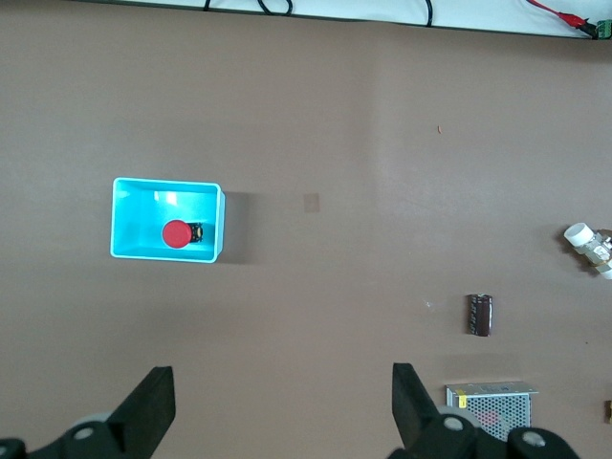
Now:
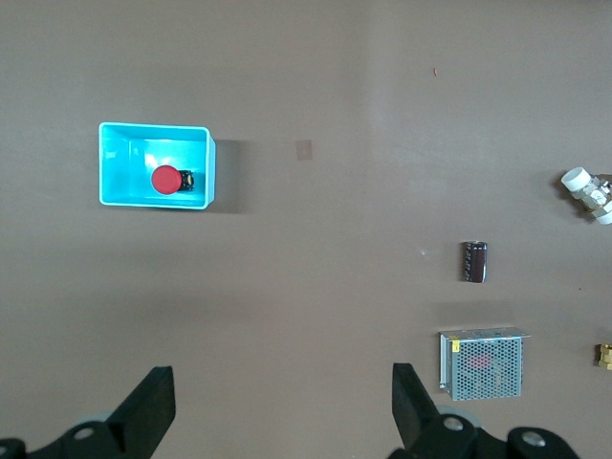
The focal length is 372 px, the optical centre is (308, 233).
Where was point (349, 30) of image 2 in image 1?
[356, 90]
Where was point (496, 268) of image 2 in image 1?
[502, 321]
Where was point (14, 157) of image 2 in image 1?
[29, 206]
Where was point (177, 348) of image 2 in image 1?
[180, 399]
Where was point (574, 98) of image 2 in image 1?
[573, 156]
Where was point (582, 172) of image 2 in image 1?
[585, 228]
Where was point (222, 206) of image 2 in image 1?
[230, 255]
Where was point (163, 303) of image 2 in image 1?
[168, 353]
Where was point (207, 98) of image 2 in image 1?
[218, 152]
